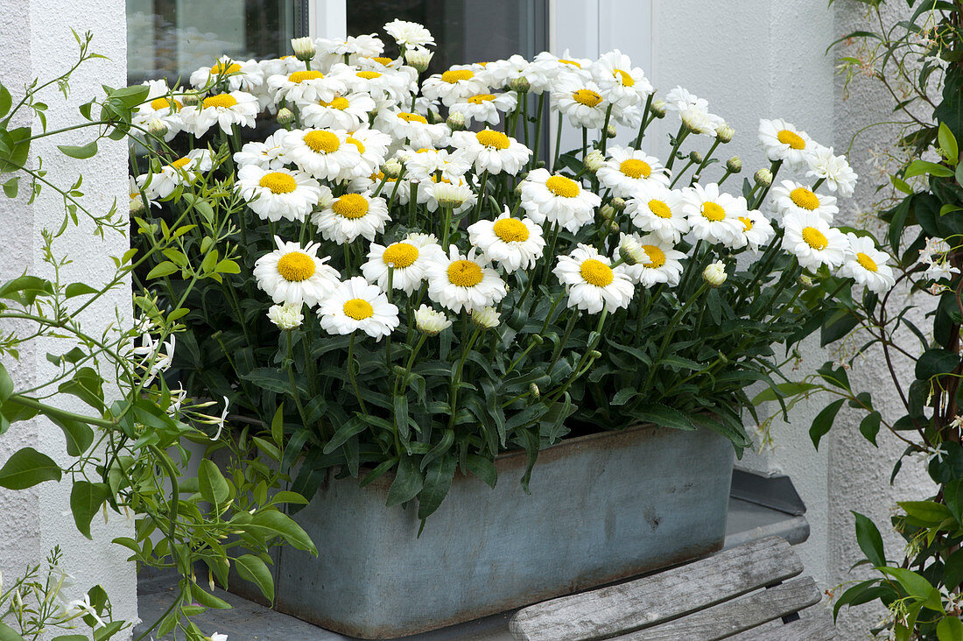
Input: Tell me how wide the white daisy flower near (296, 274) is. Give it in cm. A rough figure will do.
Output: I'd put it at 6 centimetres.
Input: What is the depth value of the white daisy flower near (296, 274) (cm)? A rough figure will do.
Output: Roughly 102 centimetres from the viewpoint.
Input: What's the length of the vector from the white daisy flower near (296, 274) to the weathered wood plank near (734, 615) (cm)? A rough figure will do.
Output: Around 53 centimetres.
